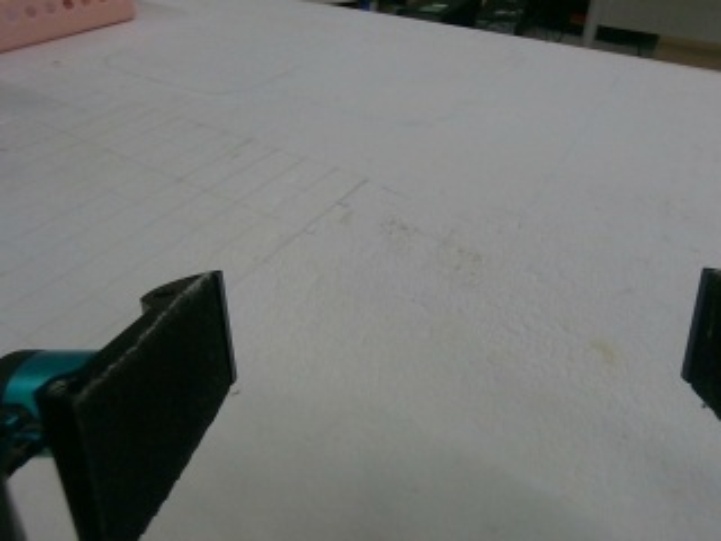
(1) Say whether the spot at pixel [181, 109] is located less than 60 centimeters from the camera that shot this. Return JSON.
Solution: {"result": true}
(2) please estimate depth for the spot at pixel [526, 125]
[cm] Return JSON.
Solution: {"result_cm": 27.3}
(3) Estimate, in the real 3D scene, the distance from the spot at pixel [181, 109] to the spot at pixel [372, 305]. [cm] Return JSON.
Solution: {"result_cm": 21.0}
(4) what is distance between the spot at pixel [237, 84] and the spot at pixel [287, 28]
[cm] Return JSON.
Solution: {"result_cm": 13.7}
(5) In this photo, does the spot at pixel [98, 343] lie less than 11 centimeters from the point the shot was taken from? Return JSON.
Solution: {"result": false}
(6) The spot at pixel [237, 84] or the spot at pixel [372, 305]: which one is nearer the camera? Return JSON.
Solution: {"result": "spot at pixel [372, 305]"}
